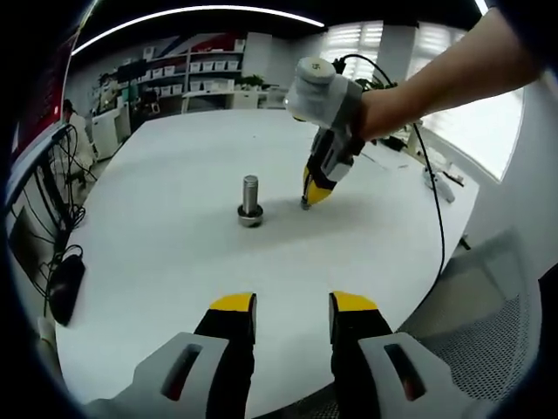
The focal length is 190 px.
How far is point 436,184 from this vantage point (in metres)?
0.471

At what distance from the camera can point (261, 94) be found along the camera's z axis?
2.561 m

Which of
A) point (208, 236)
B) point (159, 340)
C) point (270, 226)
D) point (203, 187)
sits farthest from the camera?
point (203, 187)

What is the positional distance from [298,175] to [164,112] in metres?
4.714

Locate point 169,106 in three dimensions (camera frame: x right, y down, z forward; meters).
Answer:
(-2.858, -2.517, 3.189)

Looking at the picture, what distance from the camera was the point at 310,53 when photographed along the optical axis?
3210 mm

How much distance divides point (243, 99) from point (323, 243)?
9.809 feet

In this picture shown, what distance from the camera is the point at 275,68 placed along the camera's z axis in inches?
141.89

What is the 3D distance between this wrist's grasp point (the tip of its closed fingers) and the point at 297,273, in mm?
85

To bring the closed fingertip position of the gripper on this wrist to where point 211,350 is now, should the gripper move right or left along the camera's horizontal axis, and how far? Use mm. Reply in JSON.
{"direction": "left", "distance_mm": 28}

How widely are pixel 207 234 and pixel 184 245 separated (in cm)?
3.6

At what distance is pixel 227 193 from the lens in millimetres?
301

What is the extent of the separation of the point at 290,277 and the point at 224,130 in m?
0.571

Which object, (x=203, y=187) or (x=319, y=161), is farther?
(x=203, y=187)

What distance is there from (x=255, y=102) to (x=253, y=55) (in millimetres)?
2162

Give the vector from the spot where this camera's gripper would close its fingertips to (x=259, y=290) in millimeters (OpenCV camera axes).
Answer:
(-29, 32, 58)

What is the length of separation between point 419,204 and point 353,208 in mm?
227

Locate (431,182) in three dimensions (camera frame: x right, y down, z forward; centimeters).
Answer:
(48.6, -10.1, 49.0)

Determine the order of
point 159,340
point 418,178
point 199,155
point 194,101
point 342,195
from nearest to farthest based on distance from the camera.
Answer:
point 159,340 → point 342,195 → point 199,155 → point 418,178 → point 194,101

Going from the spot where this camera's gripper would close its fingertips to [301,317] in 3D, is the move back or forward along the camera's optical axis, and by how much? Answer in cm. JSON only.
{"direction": "forward", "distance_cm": 4.0}

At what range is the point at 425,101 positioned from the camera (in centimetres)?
13.6

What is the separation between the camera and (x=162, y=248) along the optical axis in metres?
0.194

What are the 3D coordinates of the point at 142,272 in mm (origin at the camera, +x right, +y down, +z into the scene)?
(-176, 72, 161)

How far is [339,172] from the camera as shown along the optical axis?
0.719 feet

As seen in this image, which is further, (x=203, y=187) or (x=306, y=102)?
(x=203, y=187)

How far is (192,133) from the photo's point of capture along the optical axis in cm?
53.5

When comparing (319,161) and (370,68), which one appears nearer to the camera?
(319,161)
